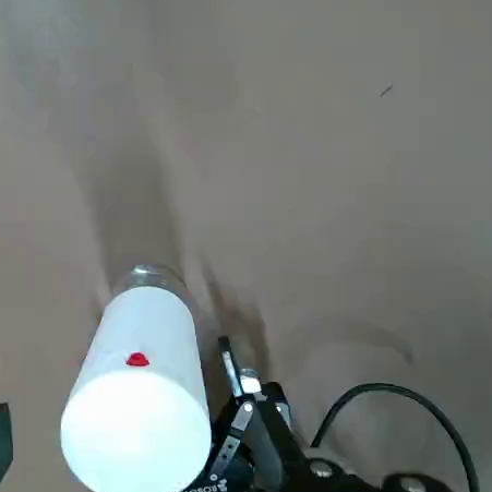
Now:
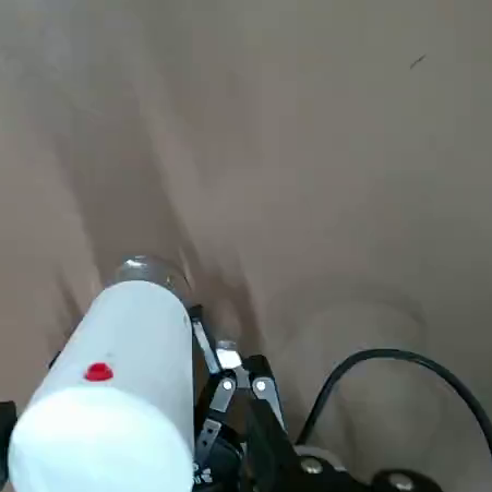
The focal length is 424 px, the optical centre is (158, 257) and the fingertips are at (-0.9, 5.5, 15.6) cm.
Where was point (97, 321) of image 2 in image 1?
[118, 321]
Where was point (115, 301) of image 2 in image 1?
[130, 304]
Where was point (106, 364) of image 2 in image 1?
[142, 354]
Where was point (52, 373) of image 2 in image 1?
[91, 363]
